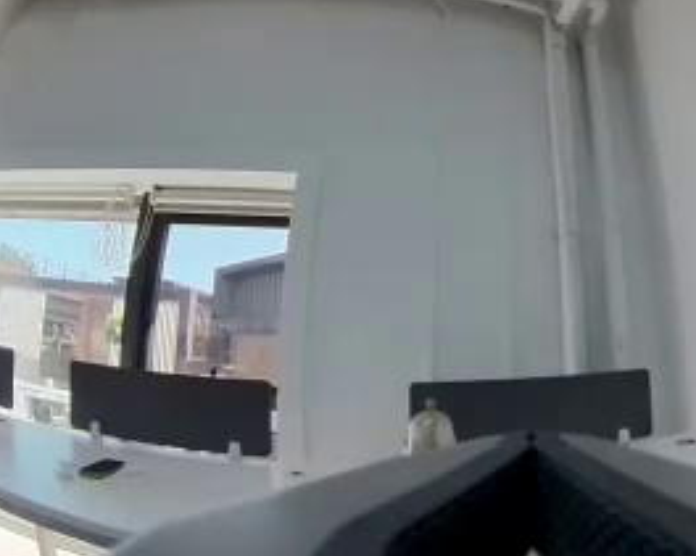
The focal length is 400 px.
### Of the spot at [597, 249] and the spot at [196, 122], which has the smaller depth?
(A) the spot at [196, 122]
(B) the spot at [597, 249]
(B) the spot at [597, 249]

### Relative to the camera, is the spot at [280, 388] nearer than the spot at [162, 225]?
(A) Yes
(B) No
(A) Yes

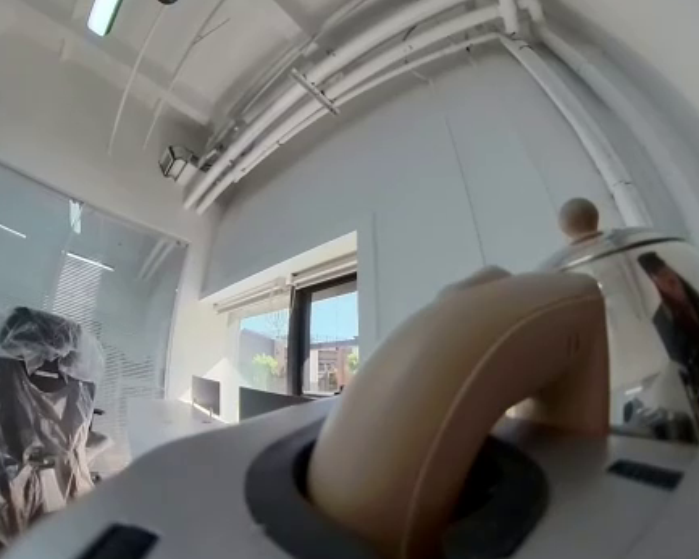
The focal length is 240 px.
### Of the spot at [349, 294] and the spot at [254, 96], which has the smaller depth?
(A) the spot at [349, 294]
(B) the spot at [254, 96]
(A) the spot at [349, 294]

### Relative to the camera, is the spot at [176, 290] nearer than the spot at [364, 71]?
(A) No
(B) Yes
(A) No

